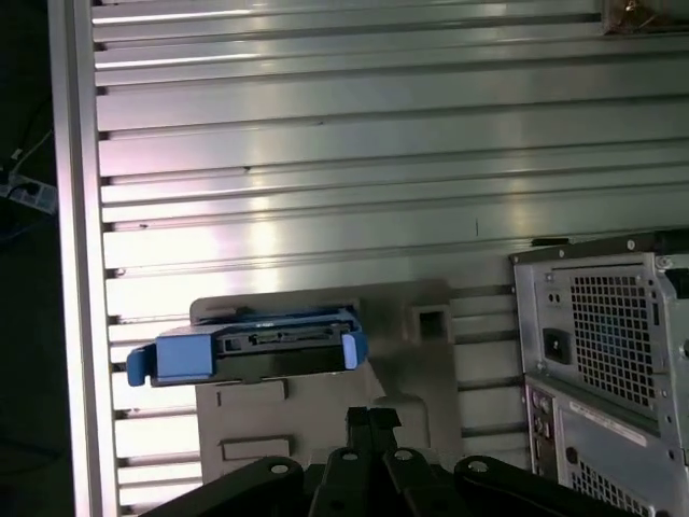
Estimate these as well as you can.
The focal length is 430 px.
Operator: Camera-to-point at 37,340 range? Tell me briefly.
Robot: It's roughly 1.160 m from the lens.
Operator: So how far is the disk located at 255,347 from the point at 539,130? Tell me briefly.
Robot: Straight line: 0.319 m.
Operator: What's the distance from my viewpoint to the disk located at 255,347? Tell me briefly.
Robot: Maybe 0.210 m.
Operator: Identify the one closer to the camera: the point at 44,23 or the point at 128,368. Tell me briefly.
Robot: The point at 128,368, it seems.
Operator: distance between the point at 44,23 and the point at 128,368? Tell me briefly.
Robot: Best guess: 1.449 m.
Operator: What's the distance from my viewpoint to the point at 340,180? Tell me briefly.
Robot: 0.373 m.
